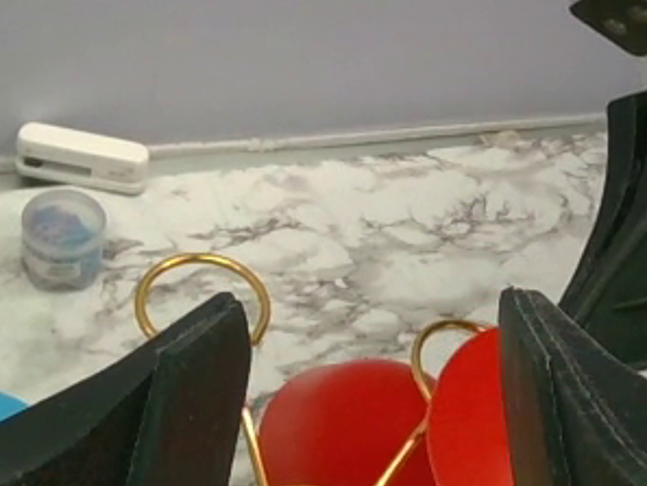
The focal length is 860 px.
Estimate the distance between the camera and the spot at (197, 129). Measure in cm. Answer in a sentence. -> In this image, the depth of the spot at (197, 129) is roughly 80.9 cm.
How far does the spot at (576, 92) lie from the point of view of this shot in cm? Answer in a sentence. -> In this image, the depth of the spot at (576, 92) is roughly 99.3 cm.
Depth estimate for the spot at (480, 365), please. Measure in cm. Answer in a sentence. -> The estimated depth of the spot at (480, 365) from the camera is 28.2 cm.
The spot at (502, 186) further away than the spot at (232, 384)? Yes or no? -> yes
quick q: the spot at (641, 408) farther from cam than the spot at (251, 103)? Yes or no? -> no
